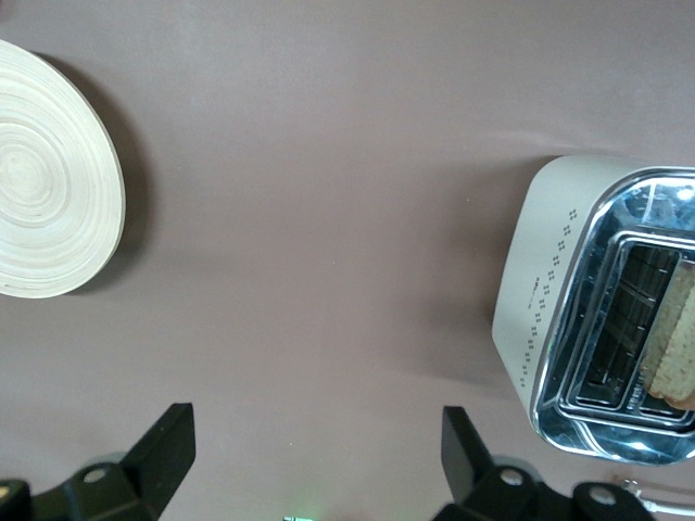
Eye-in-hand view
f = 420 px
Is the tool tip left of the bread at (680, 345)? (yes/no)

yes

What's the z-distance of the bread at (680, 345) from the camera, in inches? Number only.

12.3

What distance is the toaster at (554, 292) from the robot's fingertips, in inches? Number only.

10.1

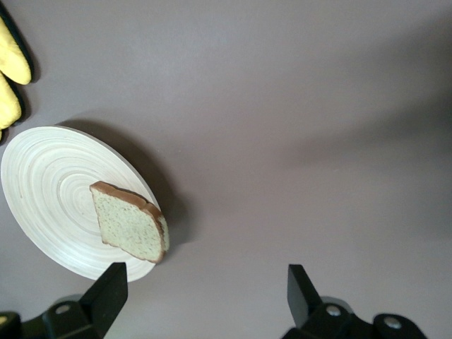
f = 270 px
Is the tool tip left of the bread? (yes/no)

no

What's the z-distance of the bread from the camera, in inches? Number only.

16.5

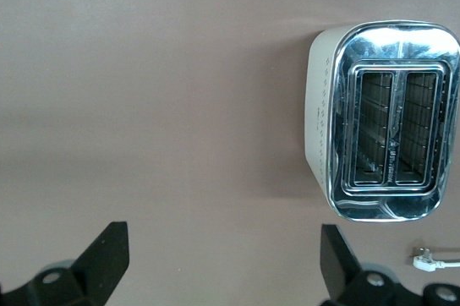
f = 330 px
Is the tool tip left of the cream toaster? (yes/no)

yes

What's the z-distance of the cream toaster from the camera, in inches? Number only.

15.2

